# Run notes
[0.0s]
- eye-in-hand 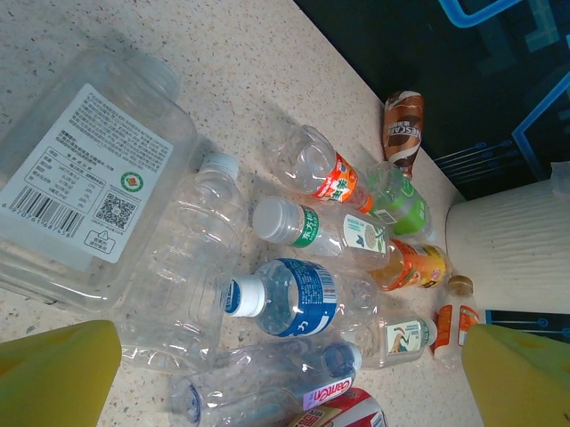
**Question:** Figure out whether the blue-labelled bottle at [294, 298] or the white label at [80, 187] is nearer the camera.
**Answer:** white label

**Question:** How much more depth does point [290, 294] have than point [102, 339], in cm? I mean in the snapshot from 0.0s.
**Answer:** 17.7

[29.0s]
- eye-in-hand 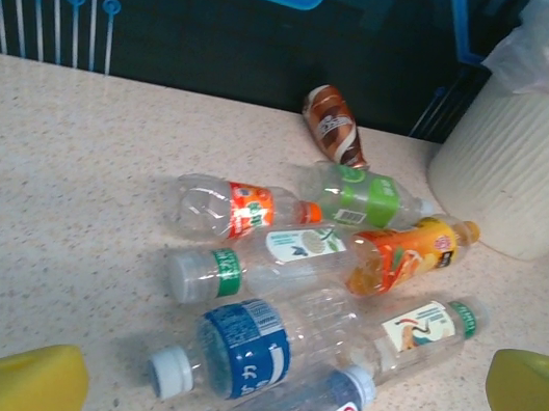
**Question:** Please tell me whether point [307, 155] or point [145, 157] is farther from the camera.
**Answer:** point [307, 155]

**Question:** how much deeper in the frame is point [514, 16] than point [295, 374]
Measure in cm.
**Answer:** 30.1

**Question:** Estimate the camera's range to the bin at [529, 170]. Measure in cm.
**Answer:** 47.8

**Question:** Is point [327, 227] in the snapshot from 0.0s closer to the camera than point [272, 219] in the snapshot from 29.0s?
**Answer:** yes

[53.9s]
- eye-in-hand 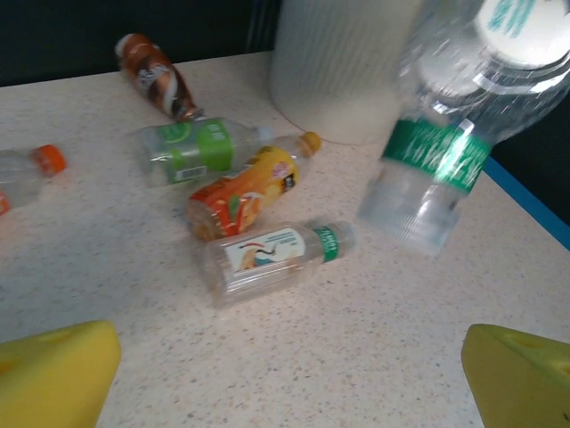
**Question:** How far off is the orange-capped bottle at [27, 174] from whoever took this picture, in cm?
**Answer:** 33.2

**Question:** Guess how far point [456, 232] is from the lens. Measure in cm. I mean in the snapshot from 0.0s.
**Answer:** 60.8

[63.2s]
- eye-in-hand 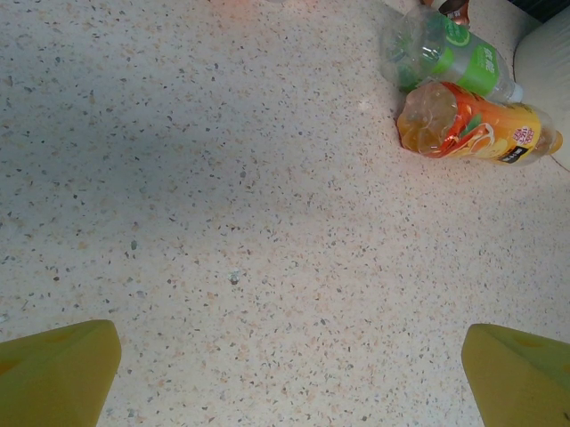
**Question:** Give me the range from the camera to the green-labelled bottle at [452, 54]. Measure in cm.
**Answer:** 29.9

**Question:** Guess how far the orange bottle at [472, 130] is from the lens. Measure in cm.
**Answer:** 28.0

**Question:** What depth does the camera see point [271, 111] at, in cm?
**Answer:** 26.4

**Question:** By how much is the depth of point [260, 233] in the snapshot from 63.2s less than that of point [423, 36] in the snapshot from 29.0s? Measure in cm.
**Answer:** 34.6

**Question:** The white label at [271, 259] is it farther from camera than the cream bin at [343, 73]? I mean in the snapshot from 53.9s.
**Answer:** no

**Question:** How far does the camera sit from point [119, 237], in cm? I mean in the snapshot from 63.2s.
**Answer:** 19.8

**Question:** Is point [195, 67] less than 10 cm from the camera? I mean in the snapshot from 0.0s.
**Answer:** no

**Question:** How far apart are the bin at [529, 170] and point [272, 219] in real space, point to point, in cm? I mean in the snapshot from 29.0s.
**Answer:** 32.7

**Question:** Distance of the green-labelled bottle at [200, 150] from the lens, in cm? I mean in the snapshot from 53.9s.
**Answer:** 38.2

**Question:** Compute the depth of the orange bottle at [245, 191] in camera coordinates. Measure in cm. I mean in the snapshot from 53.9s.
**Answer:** 35.4

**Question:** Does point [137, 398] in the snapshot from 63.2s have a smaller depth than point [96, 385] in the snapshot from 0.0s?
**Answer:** no

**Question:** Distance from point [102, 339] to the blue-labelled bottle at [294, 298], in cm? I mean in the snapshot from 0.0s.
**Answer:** 18.6

